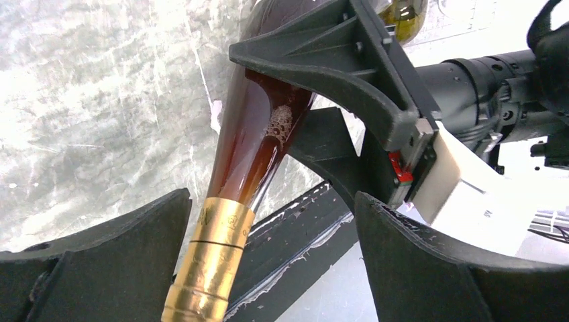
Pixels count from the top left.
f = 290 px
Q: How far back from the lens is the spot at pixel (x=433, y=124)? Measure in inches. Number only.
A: 5.3
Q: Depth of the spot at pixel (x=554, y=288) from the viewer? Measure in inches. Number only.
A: 1.7
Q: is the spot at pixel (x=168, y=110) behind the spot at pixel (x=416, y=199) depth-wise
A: Yep.
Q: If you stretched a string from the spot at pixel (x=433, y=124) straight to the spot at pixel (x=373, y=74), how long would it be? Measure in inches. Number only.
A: 1.4
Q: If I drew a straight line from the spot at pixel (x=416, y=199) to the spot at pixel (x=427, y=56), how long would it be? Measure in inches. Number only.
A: 20.0
